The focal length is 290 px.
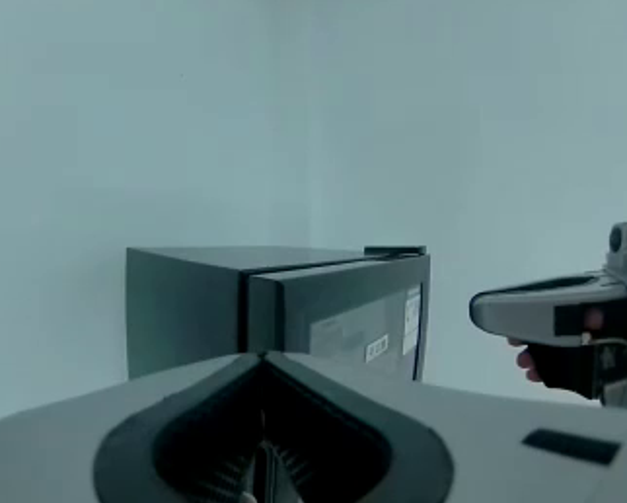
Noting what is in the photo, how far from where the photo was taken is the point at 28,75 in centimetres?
27.3

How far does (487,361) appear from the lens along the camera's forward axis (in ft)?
2.687

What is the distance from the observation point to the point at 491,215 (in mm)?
793

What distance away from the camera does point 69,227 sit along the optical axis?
15.20 inches

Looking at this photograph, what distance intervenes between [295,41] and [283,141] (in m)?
0.386

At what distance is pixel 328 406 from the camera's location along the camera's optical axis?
0.080 meters

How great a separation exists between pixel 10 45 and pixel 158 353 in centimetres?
54.1

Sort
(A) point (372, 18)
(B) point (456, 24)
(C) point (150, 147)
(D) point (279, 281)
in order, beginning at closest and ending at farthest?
1. (D) point (279, 281)
2. (C) point (150, 147)
3. (B) point (456, 24)
4. (A) point (372, 18)

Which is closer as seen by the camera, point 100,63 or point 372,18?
point 100,63

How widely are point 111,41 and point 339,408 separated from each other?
0.669 metres

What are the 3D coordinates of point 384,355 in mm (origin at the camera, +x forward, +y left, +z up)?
(381, -92, -134)

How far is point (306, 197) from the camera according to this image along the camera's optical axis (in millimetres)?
933

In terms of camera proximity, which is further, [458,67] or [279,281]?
[458,67]

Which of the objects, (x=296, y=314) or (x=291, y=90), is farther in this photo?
(x=291, y=90)

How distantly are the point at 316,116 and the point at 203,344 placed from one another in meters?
0.850

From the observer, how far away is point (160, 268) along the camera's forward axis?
0.365 m

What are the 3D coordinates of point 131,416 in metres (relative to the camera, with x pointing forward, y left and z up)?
(0.064, 0.045, -0.045)

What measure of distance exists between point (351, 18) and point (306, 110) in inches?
15.61

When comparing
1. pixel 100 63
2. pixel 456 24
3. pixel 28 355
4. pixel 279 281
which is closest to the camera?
pixel 279 281

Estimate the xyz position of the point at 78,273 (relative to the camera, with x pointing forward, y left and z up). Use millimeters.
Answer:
(409, 396, -53)

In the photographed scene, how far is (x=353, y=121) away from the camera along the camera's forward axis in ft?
2.962

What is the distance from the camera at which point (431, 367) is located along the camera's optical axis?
0.881m

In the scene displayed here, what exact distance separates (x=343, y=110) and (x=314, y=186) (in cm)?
27.4
